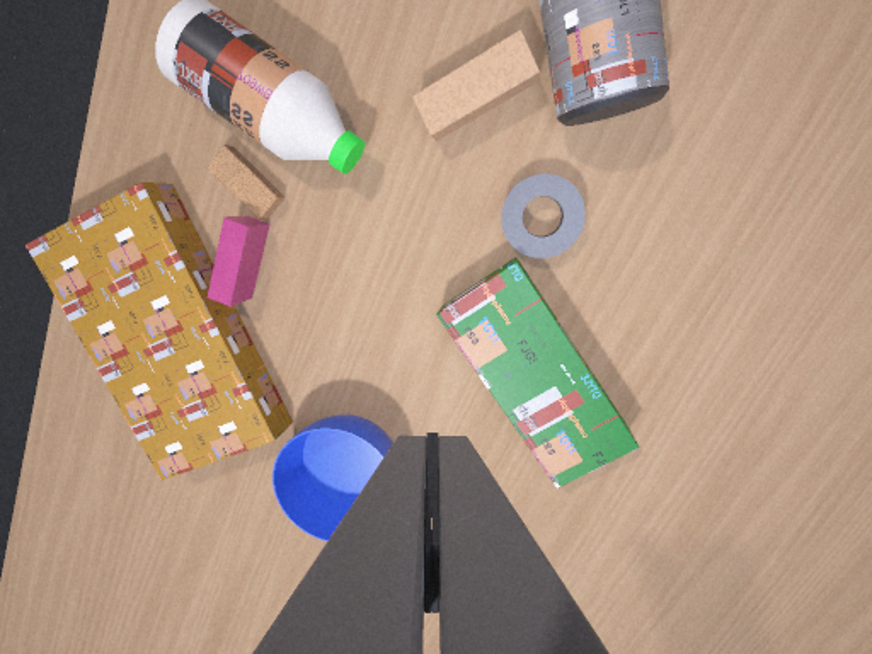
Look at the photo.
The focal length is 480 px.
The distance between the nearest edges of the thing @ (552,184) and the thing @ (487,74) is 6.1 cm.
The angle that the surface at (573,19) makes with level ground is 37 degrees.
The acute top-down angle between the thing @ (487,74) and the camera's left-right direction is 28 degrees.
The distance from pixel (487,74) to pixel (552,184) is 9.3 cm.
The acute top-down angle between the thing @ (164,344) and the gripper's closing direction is 67 degrees.
